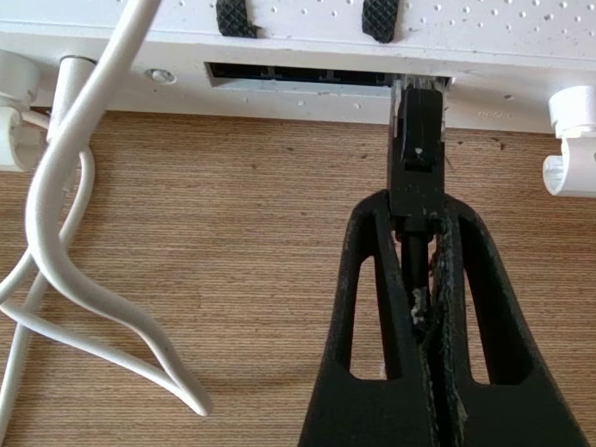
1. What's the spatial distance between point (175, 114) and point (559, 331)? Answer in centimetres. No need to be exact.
12
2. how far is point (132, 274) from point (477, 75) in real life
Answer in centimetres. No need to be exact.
10
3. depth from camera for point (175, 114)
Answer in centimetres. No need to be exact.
16
